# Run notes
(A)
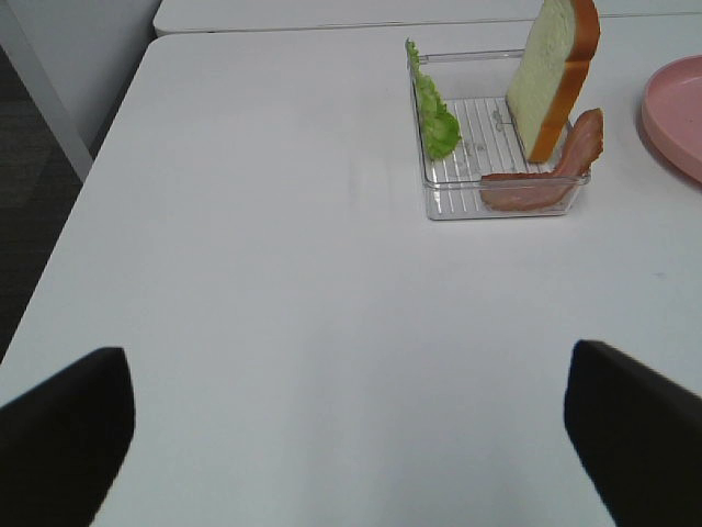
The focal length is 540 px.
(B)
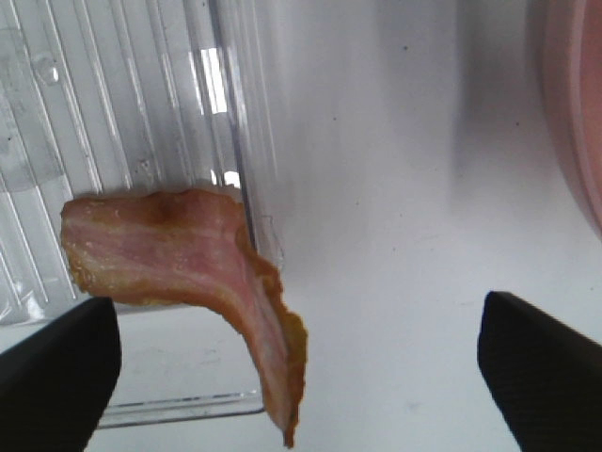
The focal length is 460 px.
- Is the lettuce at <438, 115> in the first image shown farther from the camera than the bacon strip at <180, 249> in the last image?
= Yes.
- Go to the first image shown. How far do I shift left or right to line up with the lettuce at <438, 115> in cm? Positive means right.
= 9.1
